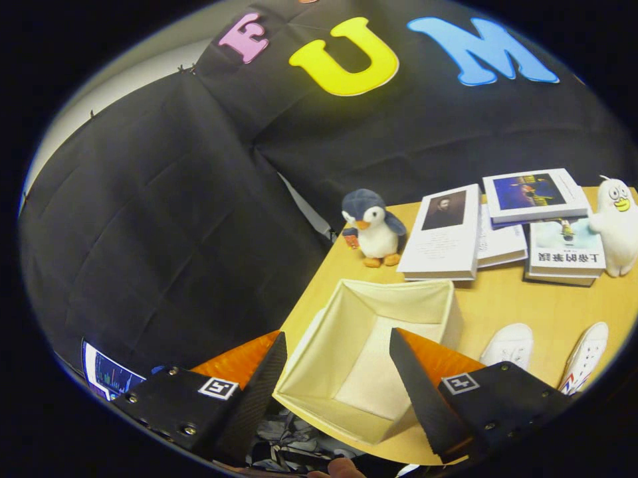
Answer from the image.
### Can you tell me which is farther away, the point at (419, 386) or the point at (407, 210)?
The point at (407, 210)

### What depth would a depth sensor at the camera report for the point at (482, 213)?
Around 40.1 cm

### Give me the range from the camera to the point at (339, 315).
Around 35.7 cm

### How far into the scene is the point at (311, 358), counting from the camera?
Around 30.2 cm

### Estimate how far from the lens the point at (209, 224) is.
Around 83.4 cm

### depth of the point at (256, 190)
Around 99.3 cm

